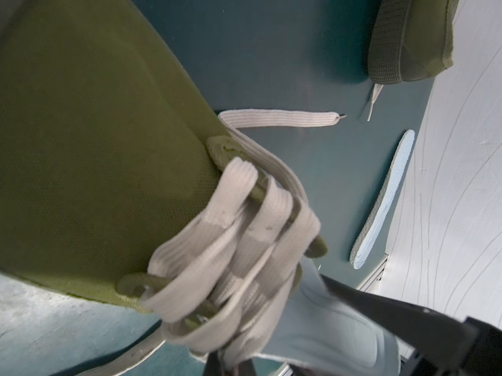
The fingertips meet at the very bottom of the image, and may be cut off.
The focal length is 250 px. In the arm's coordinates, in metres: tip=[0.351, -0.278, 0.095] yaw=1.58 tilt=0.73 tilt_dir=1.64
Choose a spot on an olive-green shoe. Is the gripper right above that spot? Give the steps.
Olive-green shoe: pixel (413, 33)
Spot straight below the gripper: (136, 260)
Gap right in the image: about 0.241 m
Gap up in the image: about 0.130 m
Image right, in the arm's axes = (cos(yaw), sin(yaw)) = (cos(1.58), sin(1.58)) = (-0.009, 1.000)
Image up, in the arm's axes = (-sin(yaw), cos(yaw)) = (-1.000, -0.009)
Move = gap right * image right + gap up * image up = 0.241 * (-0.009, 1.000) + 0.130 * (-1.000, -0.009) = (-0.132, 0.240) m
Target = tip + move = (0.351, -0.278) + (-0.132, 0.240) = (0.219, -0.038) m
Length of the move = sqrt((-0.132)^2 + 0.240^2) = 0.274 m
Lined up (within 0.02 m)? 0.274 >= 0.02, so no
